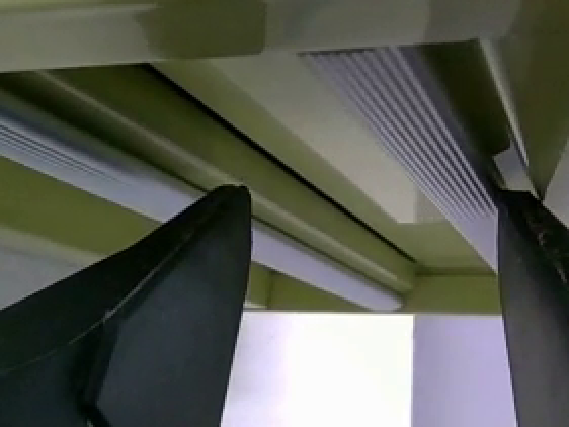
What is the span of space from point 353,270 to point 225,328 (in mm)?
133

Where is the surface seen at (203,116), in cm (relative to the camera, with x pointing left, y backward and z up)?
(1.6, -16.0, 1.9)

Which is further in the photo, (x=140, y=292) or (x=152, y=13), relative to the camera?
(x=140, y=292)

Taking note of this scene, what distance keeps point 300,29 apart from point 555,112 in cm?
3.8

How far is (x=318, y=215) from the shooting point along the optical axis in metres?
0.220

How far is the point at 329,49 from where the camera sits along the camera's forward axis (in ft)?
0.258

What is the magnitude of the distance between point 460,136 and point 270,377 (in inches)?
11.73

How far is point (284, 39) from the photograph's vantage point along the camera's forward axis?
7.8 centimetres

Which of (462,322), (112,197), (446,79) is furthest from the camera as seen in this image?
(462,322)

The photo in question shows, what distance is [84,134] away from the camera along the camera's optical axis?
136 mm

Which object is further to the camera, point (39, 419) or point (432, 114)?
point (432, 114)

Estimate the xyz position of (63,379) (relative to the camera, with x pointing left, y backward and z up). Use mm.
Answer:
(19, -74, -14)

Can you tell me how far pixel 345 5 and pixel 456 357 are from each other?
64.1 cm

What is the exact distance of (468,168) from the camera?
4.72 inches

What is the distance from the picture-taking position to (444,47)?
0.085 m

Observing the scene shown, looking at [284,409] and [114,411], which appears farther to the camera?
[284,409]

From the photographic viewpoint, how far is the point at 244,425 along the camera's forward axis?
1.201 feet

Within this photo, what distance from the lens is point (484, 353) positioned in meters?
0.673

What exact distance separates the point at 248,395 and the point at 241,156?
0.215 meters

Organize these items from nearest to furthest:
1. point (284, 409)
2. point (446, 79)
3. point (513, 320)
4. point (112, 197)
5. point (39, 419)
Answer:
point (39, 419) → point (446, 79) → point (513, 320) → point (112, 197) → point (284, 409)

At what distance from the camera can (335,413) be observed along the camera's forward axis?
18.66 inches

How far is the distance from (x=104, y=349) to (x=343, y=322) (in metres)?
0.417

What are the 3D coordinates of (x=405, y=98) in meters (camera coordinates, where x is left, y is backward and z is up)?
(-0.015, -0.095, 0.014)
